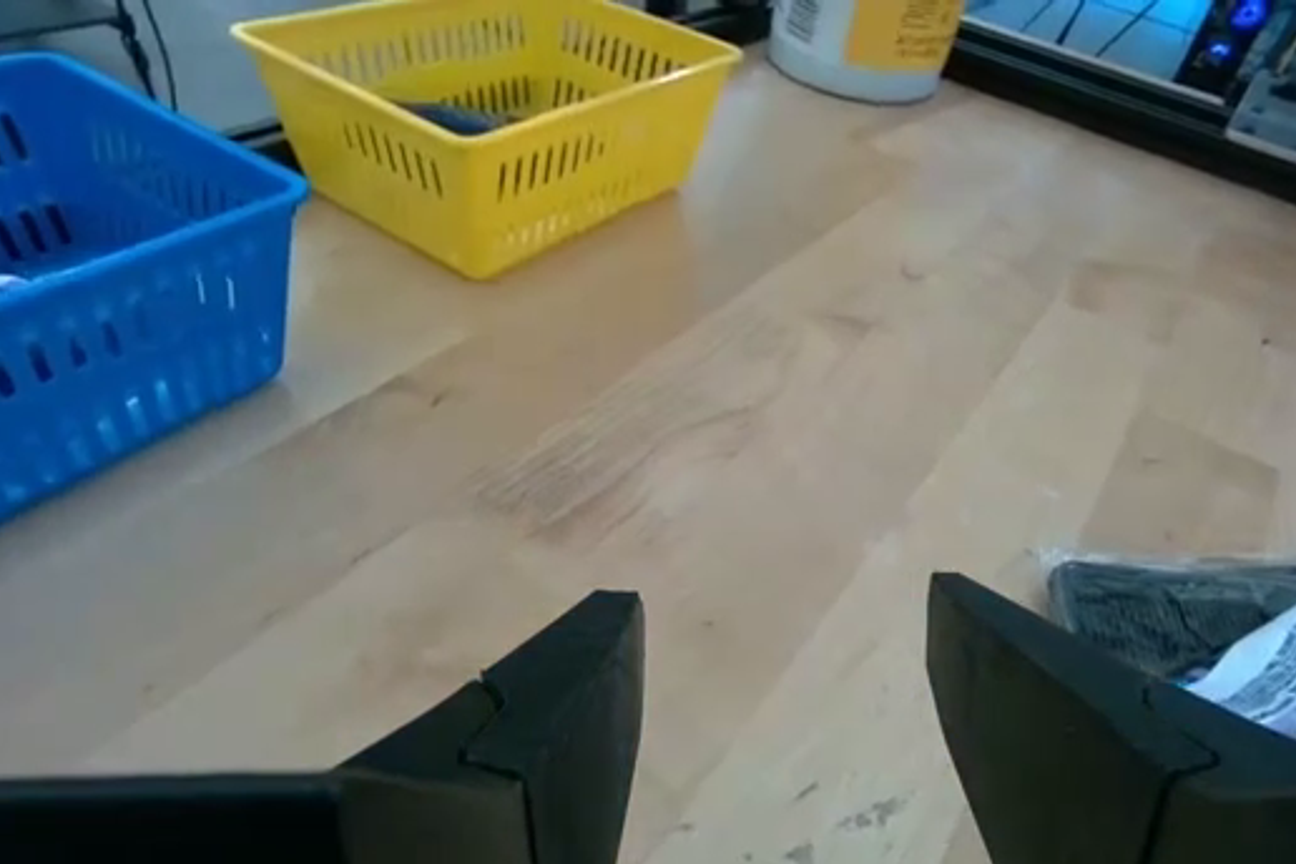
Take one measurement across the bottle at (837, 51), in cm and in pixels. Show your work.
Physical size ≈ 10.5 cm
Edges: (769, 51), (948, 51)
Size in the image = 948 − 769 = 179 px
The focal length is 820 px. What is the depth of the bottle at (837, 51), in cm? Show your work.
Distance from the camera = focal length × physical size / size in the image = 820 × 10.5 / 179 = 48.1 cm
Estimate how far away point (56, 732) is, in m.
0.151
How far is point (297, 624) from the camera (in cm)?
17.5
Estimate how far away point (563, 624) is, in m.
0.089
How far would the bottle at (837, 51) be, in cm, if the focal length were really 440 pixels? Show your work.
Distance from the camera = focal length × physical size / size in the image = 440 × 10.5 / 179 = 25.8 cm
